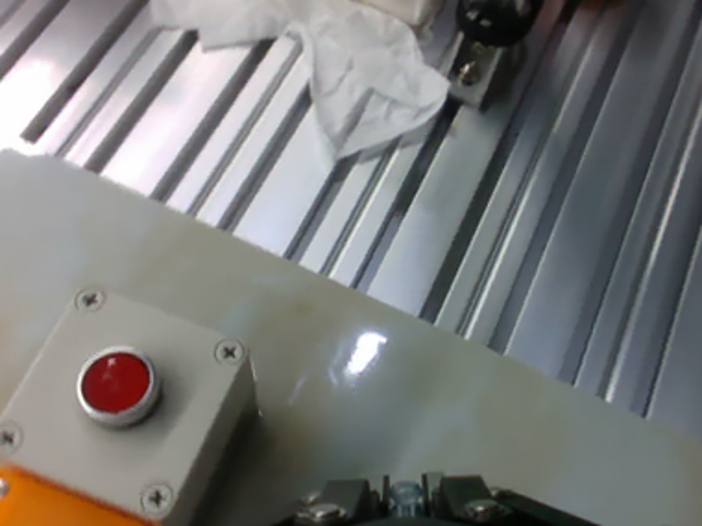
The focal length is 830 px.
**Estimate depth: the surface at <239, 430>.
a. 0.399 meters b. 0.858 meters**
a.

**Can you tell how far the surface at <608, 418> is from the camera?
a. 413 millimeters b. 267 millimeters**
a.

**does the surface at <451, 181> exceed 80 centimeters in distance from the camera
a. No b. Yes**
a.

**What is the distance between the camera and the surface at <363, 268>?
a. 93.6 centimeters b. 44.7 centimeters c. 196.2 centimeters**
b.

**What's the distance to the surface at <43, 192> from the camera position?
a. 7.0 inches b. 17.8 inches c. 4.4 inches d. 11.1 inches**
b.

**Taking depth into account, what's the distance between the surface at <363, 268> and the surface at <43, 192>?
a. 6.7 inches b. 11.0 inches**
a.

